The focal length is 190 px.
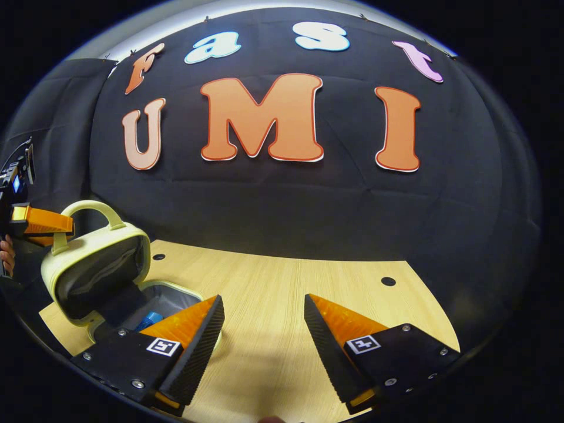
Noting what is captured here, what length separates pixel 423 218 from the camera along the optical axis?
1.725ft

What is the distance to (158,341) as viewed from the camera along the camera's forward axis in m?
0.055

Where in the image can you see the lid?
[97, 267]

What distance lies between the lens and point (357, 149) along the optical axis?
0.472m

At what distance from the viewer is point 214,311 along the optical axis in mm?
111

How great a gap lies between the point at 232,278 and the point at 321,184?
1.356ft

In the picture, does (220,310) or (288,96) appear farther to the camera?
(288,96)

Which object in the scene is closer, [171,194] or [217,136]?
[217,136]

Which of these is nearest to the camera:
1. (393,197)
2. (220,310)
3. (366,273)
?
(220,310)

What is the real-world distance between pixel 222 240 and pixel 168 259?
0.231 metres

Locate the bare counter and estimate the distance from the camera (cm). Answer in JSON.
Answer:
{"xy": [293, 294], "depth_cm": 48.1}

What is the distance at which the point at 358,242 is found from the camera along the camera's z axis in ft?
1.978

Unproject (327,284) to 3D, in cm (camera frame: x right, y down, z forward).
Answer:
(14.3, 24.8, 52.5)

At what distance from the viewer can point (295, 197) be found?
0.555 meters

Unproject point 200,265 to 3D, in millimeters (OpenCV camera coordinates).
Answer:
(-275, 212, 583)

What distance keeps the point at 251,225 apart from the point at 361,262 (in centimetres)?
43.1

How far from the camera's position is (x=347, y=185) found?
1.709 ft

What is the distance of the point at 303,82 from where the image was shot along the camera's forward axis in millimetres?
410

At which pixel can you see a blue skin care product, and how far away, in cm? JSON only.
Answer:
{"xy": [150, 319], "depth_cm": 26.9}

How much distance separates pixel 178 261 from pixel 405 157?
845 millimetres
